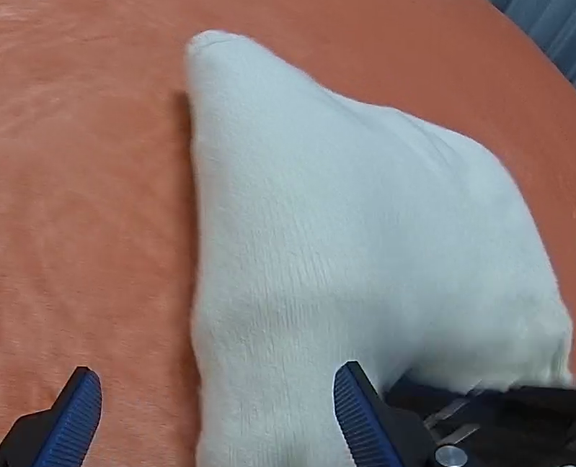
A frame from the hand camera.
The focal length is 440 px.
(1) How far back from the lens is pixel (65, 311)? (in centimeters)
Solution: 19.5
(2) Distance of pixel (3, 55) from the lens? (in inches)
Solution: 11.3
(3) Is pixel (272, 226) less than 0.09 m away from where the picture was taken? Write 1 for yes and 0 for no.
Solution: 0
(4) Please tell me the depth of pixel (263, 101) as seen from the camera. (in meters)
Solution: 0.239
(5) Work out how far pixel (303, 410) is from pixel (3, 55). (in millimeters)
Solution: 343
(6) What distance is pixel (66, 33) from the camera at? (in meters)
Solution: 0.331
